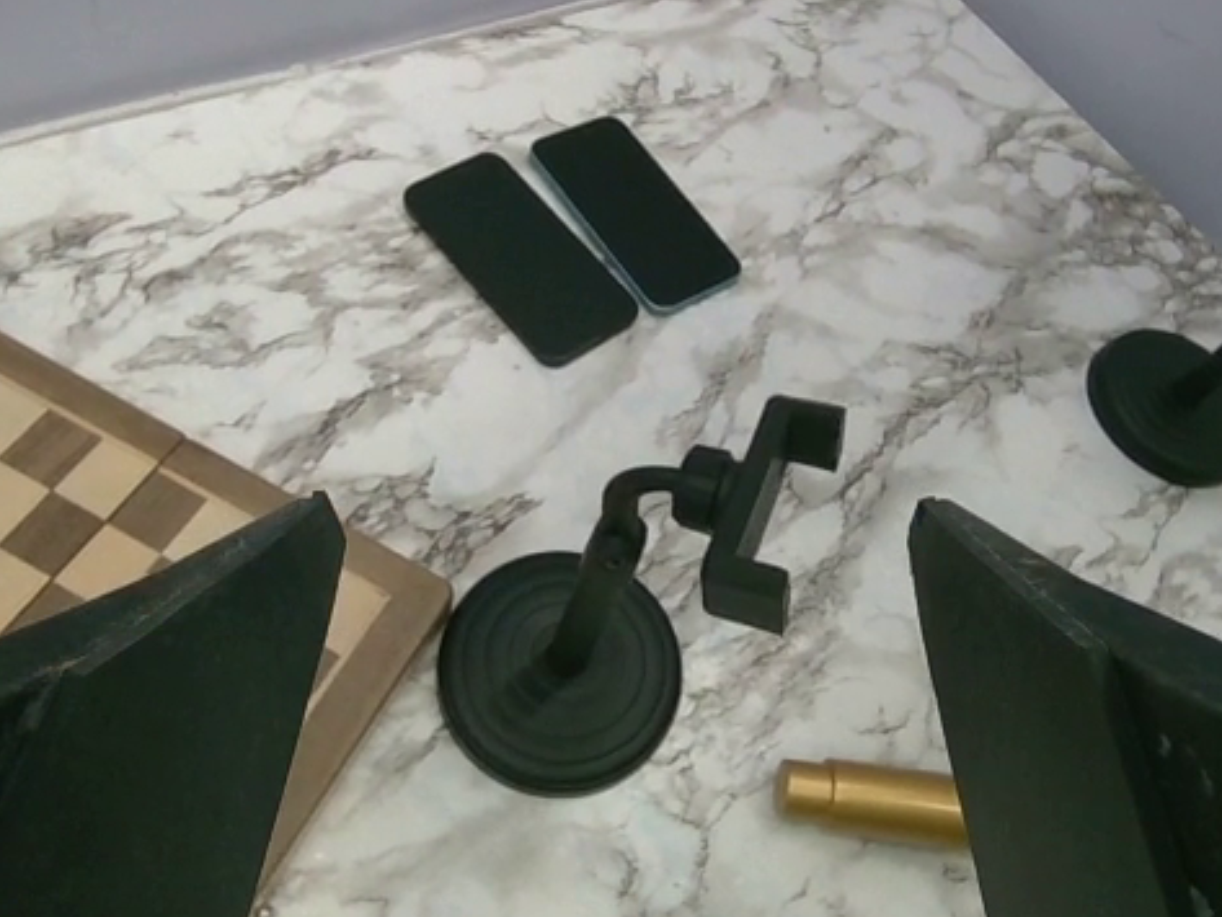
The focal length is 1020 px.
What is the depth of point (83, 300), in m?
0.518
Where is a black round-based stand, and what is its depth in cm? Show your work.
Pixel: (551, 734)
Edges: (447, 631), (669, 723)
Size in the image = √((669 - 447)² + (723 - 631)²) = 240 px
Physical size ≈ 10.8 cm
Distance from the camera = focal length · physical size / size in the image = 1020 · 10.8 / 240 = 45.9 cm
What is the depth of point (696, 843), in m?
0.443
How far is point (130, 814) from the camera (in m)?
0.092
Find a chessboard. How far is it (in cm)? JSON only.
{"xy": [6, 492], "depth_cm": 43.2}
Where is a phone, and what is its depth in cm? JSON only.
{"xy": [654, 238], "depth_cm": 61.8}
